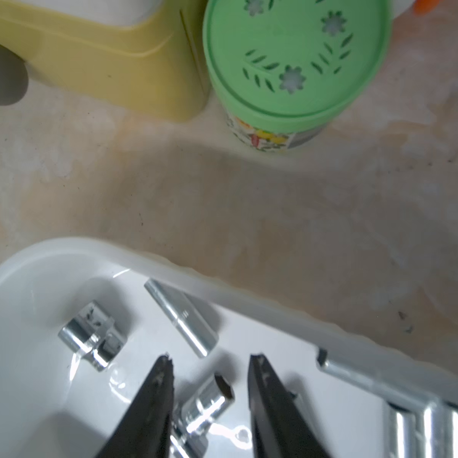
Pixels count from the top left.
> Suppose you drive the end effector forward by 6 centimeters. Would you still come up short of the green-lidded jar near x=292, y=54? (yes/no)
No
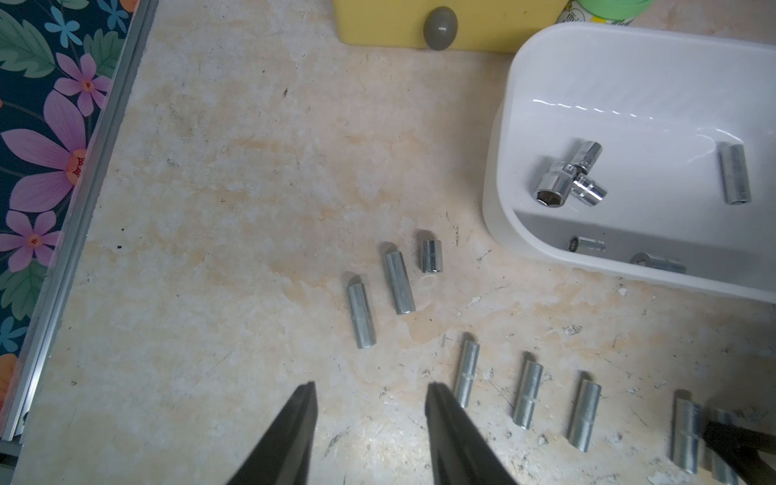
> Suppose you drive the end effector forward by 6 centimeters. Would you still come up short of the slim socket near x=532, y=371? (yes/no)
Yes
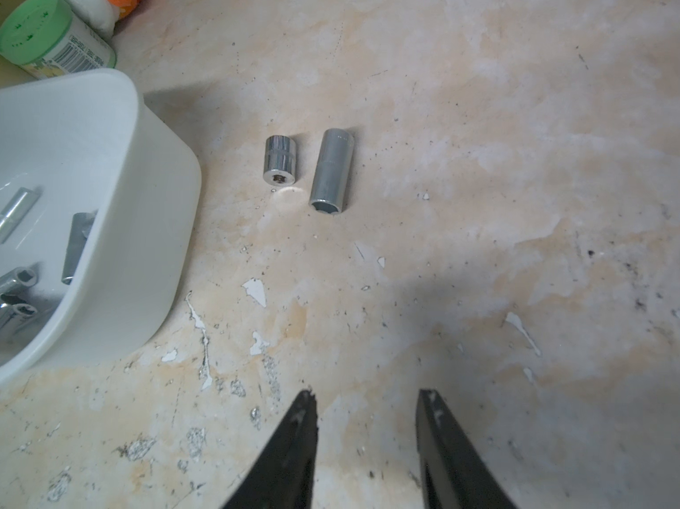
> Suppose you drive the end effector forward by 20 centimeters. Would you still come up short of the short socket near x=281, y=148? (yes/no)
No
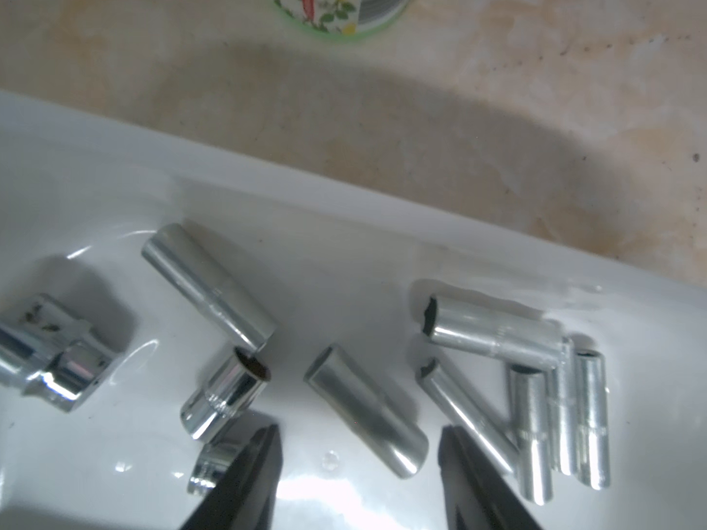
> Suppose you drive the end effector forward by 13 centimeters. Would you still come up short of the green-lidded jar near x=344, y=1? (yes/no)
No
